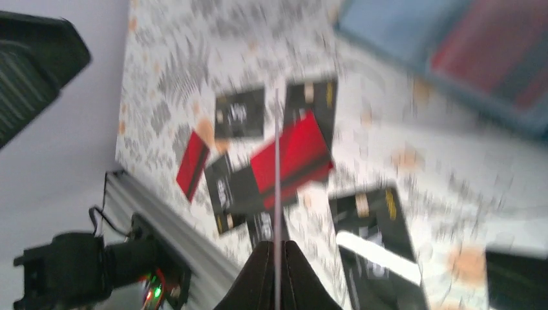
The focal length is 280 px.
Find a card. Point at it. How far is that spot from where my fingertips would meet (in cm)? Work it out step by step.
Where the fingertips would meet: pixel (280, 256), depth ≈ 9.5 cm
Card: pixel (238, 106), depth ≈ 29.6 cm
Ahead = object depth − fingertip depth = 29.6 − 9.5 = 20.1 cm
Right of the fingertips ≈ -4.1 cm
Down from the fingertips ≈ -8.8 cm
Straight-line distance = √(ahead² + right² + down²) = √(20.1² + (-4.1)² + (-8.8)²) = 22.3 cm
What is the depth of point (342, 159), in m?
0.206
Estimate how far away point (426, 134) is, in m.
0.166
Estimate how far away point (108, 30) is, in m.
0.567
